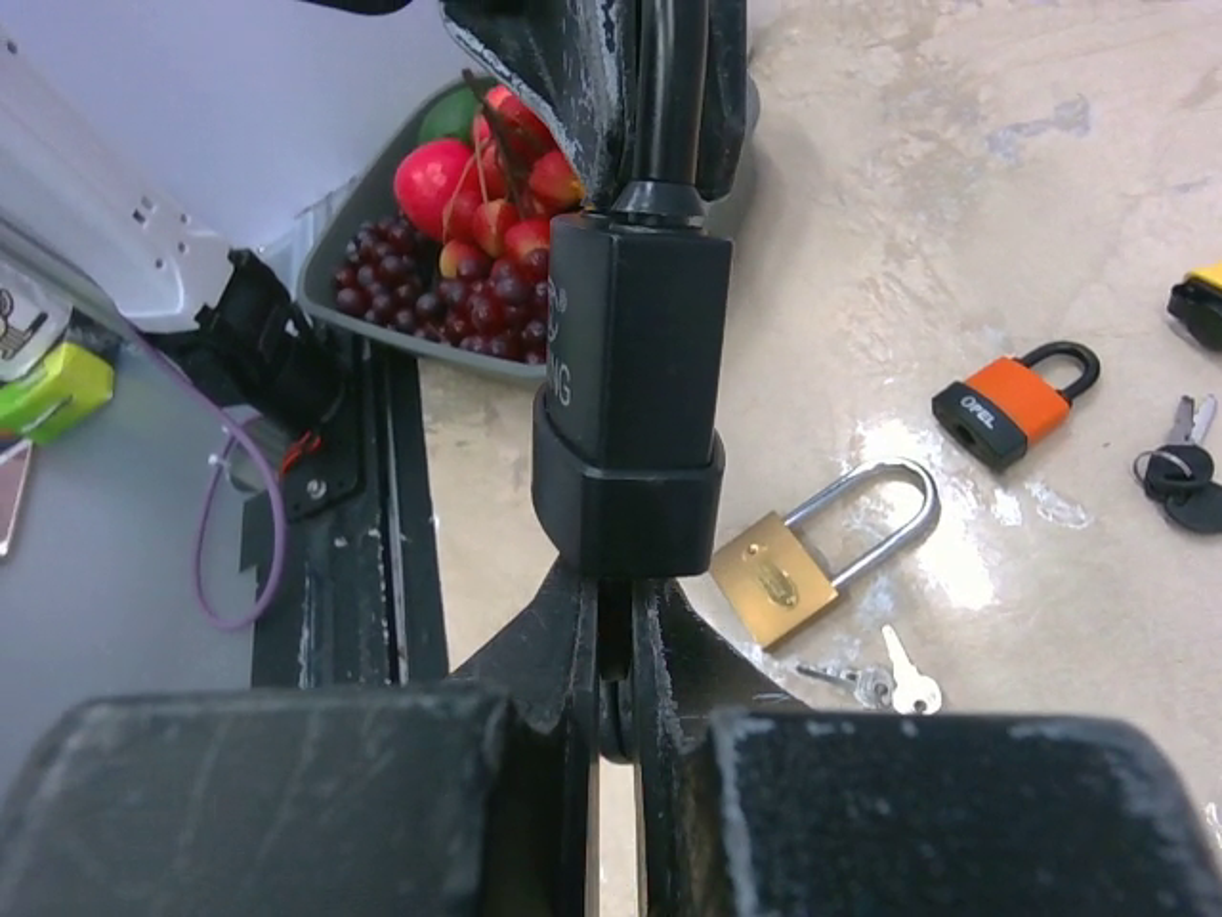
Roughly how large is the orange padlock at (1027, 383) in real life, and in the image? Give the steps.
Real size ~ 7.4 cm
Opposite edges: (959, 442), (1076, 343)
Size in the image = sqrt((1076 - 959)**2 + (442 - 343)**2) = 153 px
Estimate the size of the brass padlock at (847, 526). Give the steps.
Real size ~ 11.5 cm
Opposite edges: (733, 605), (927, 472)
Size in the image = sqrt((927 - 733)**2 + (605 - 472)**2) = 235 px
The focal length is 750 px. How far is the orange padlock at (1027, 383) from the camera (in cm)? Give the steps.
Distance from the camera = focal length * real size / size in the image = 750 * 7.4 / 153 = 36.3 cm
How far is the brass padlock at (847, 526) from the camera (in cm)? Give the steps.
Distance from the camera = focal length * real size / size in the image = 750 * 11.5 / 235 = 36.7 cm
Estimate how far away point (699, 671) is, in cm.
8.5
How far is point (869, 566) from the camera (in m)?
0.357
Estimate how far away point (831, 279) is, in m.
0.448
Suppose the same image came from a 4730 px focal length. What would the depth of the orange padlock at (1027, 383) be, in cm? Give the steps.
Distance from the camera = focal length * real size / size in the image = 4730 * 7.4 / 153 = 228.8 cm
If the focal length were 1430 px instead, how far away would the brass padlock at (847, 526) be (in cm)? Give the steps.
Distance from the camera = focal length * real size / size in the image = 1430 * 11.5 / 235 = 70.0 cm
